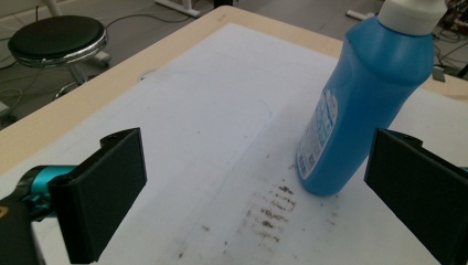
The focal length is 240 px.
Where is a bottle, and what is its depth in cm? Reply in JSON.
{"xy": [385, 62], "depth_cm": 14.9}
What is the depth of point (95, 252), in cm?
6.4
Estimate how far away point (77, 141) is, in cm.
28.7
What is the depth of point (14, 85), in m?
1.421
